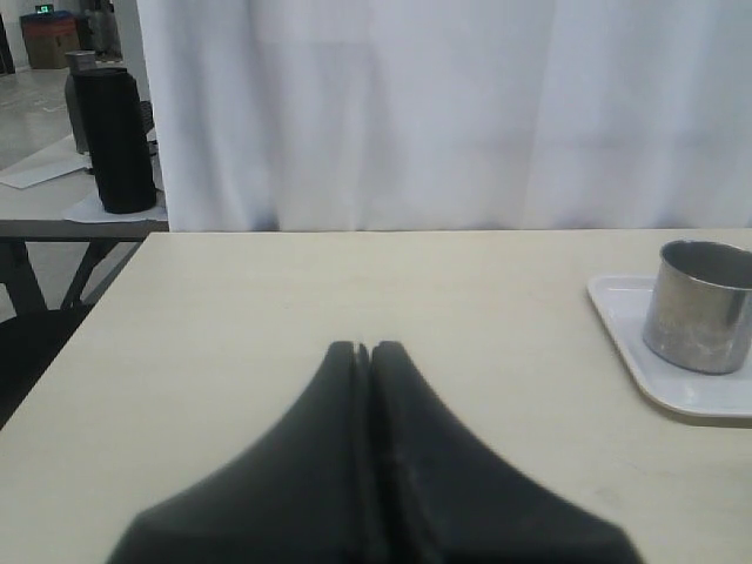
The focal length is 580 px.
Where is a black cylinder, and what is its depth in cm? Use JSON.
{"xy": [113, 140], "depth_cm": 73.5}
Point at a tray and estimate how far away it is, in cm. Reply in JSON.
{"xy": [658, 389], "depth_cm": 43.9}
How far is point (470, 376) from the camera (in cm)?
45.1
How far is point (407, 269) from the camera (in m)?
0.611
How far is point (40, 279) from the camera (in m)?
1.093
